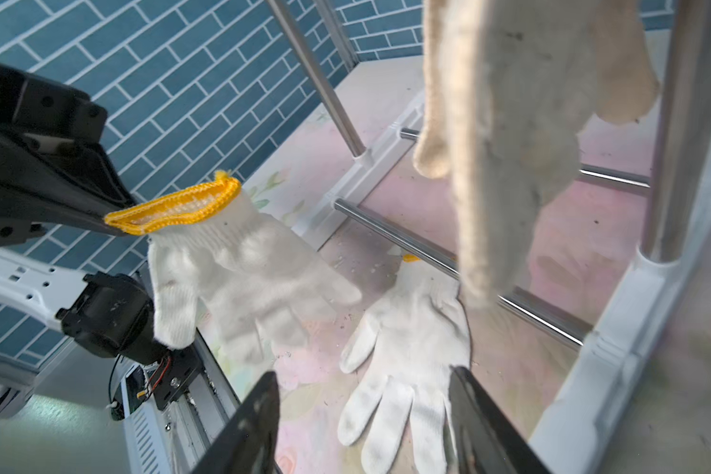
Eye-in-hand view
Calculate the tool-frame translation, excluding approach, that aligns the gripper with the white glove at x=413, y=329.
5.8 centimeters right, 17.5 centimeters down
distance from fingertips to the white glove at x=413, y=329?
25.7 centimeters
